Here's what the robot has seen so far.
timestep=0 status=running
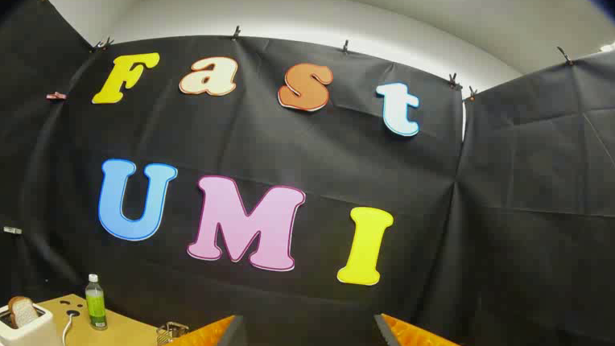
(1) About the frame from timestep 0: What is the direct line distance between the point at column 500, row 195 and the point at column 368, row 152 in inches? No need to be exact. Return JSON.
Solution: {"answer_in": 20}
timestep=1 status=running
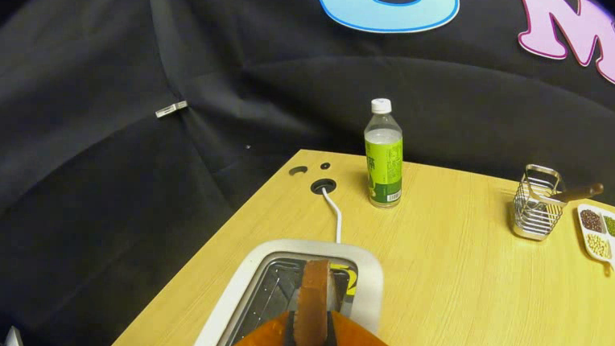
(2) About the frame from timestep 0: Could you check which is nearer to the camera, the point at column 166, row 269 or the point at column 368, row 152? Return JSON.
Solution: {"answer": "point at column 166, row 269"}
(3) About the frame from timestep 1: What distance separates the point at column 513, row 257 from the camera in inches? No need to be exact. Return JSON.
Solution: {"answer_in": 12}
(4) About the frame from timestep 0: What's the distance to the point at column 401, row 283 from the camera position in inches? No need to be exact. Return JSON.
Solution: {"answer_in": 32}
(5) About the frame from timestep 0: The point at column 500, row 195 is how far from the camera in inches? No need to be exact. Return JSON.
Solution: {"answer_in": 28}
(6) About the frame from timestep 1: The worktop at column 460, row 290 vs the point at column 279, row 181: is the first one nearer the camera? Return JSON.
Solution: {"answer": true}
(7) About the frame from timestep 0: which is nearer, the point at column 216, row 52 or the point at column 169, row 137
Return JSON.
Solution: {"answer": "point at column 169, row 137"}
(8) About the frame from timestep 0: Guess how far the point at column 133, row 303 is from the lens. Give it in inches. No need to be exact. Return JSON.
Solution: {"answer_in": 27}
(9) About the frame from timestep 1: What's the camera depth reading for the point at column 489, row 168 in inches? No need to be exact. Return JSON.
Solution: {"answer_in": 20}
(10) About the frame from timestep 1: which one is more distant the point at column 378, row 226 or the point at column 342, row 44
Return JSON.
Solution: {"answer": "point at column 342, row 44"}
